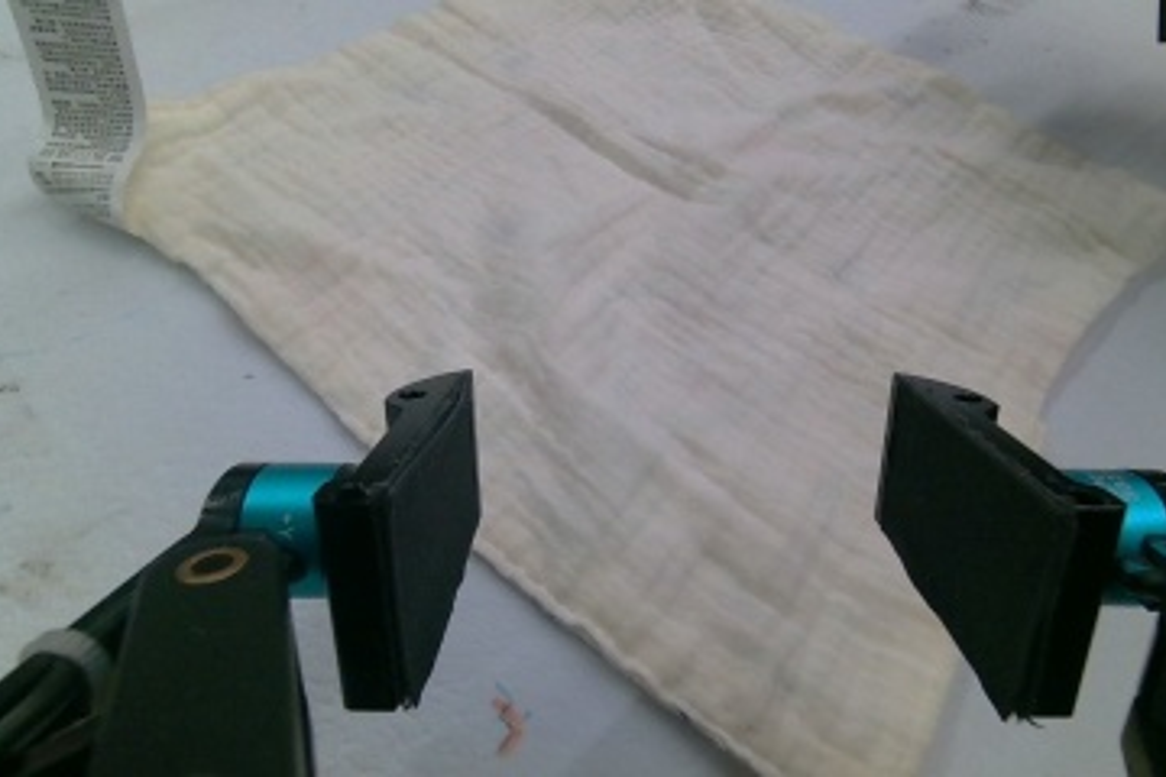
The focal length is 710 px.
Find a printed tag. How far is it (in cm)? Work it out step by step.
Position in the image: (82, 101)
Edges: (42, 115), (145, 101)
Size in the image = sqrt((145 - 42)^2 + (115 - 101)^2) = 104 px
Actual size ≈ 3.1 cm
Depth = focal length * actual size / size in the image = 710 * 3.1 / 104 = 21.2 cm
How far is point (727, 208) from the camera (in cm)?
24.9
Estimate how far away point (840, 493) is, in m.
0.184
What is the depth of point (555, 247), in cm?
22.7
